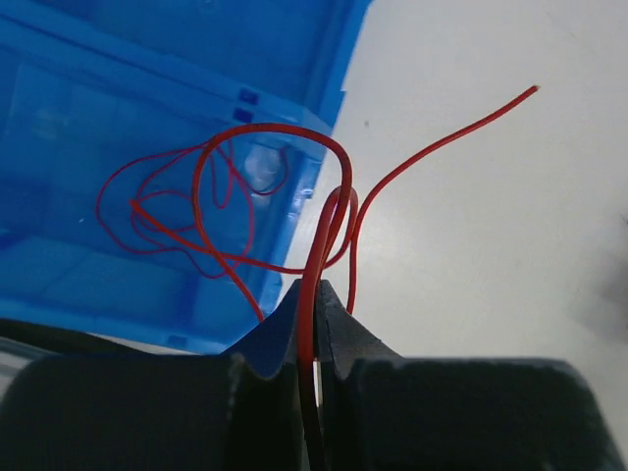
1. How far from the camera would you say the spot at pixel (260, 99) is?
[A] 9.8 centimeters [B] 21.1 centimeters
[B]
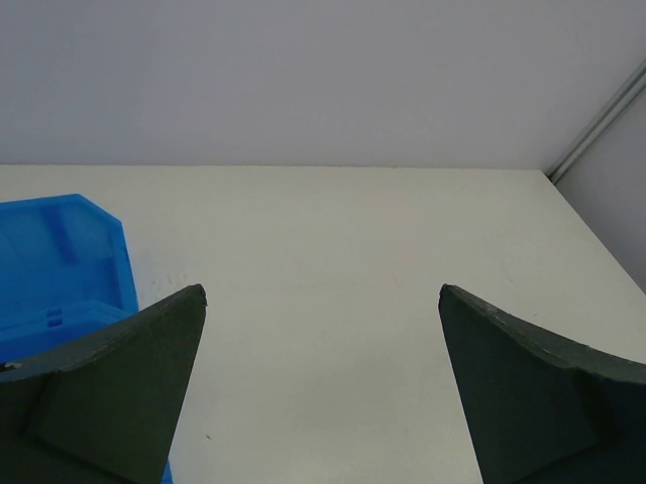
2. How far from the camera would you say the spot at pixel (49, 278) is?
[A] 105.2 centimeters [B] 70.4 centimeters [C] 47.1 centimeters [D] 31.5 centimeters
[C]
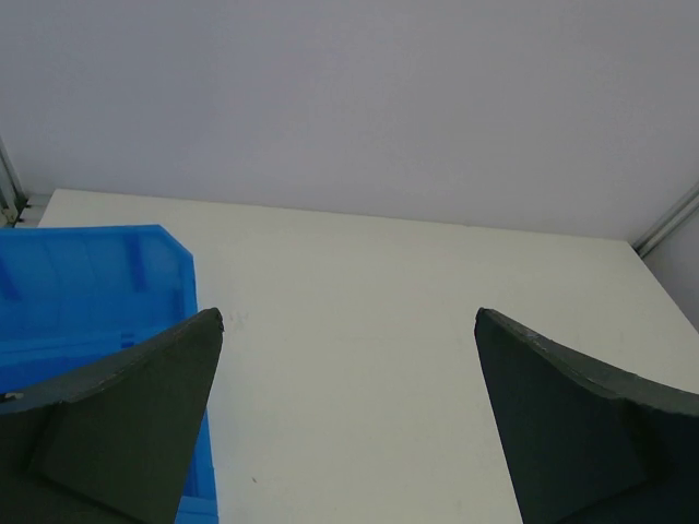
3. How far from the camera would you say the spot at pixel (406, 457) is?
[A] 116.0 centimeters [B] 32.0 centimeters [C] 49.1 centimeters [D] 75.5 centimeters
[C]
